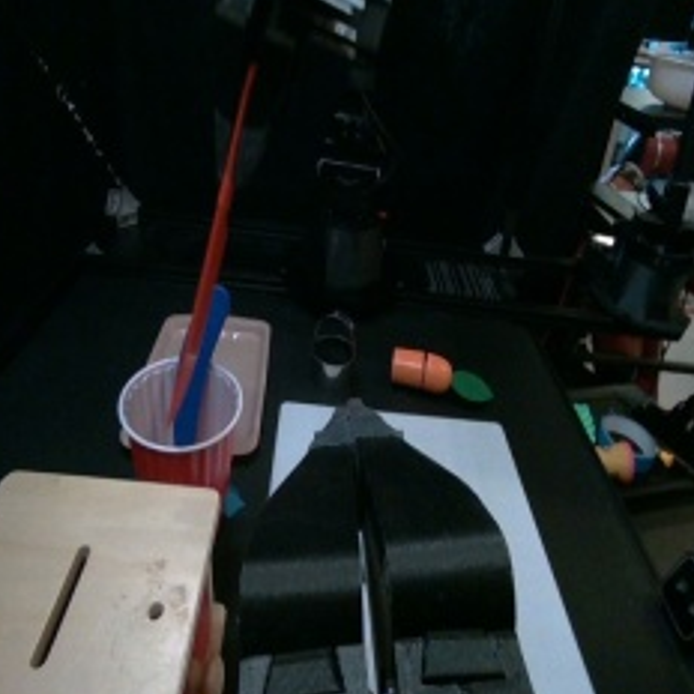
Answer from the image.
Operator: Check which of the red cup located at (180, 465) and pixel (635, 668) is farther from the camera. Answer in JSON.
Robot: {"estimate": "pixel (635, 668)"}
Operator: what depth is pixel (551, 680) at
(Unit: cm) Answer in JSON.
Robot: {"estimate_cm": 38.5}
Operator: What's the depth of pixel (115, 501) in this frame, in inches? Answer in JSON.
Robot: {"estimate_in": 11.9}
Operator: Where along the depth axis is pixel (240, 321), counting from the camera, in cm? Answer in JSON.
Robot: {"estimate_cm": 70.4}
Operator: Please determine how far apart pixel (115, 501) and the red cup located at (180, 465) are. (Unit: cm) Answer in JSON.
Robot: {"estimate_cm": 5.9}
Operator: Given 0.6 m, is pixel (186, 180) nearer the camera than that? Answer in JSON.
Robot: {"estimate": false}
